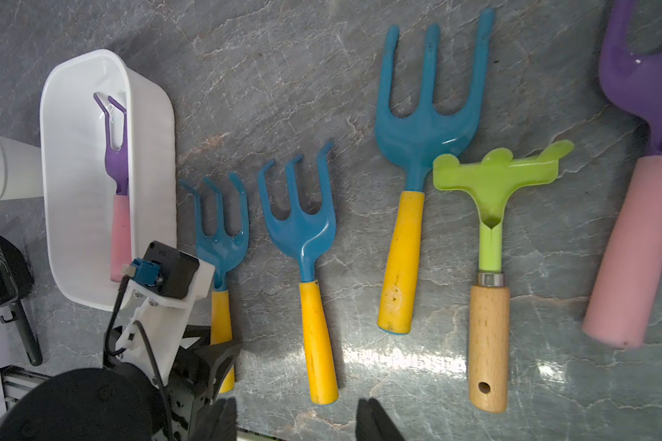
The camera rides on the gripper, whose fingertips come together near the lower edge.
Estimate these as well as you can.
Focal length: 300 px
Prompt: Approach-axis distance from fingertips to the wooden handle at (490, 299), please.
1: 4.1 in 2: 6.1 in
Response: 1

Prompt: Looking at the image, how far left or right of the fingertips is the wooden handle at (490, 299)?
1: 5.2 in to the right 2: 5.2 in to the left
Response: 1

